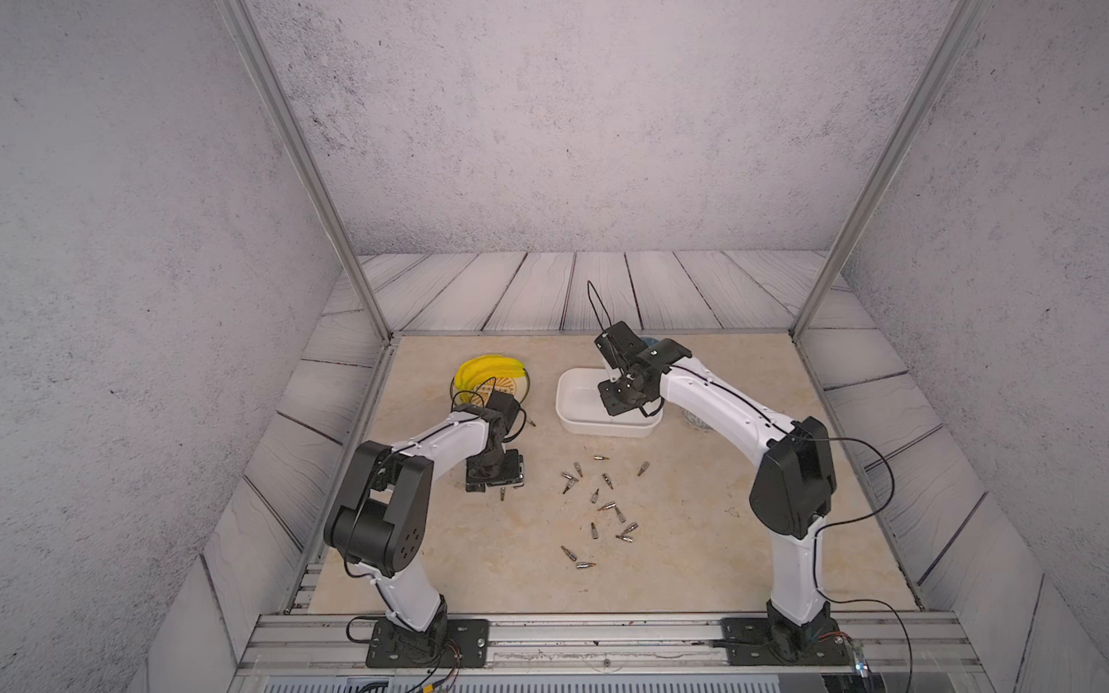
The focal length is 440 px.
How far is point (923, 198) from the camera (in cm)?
82.7
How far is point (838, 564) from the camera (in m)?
0.831
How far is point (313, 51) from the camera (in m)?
0.766
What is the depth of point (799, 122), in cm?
85.5
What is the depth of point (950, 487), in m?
0.785
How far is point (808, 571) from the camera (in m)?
0.585
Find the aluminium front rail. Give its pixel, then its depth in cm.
(518, 642), 75.7 cm
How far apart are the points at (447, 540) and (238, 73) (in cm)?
91.1
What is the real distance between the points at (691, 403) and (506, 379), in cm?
61.0
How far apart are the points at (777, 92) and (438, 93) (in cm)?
63.5
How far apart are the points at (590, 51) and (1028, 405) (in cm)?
89.3
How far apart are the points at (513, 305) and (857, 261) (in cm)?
85.2
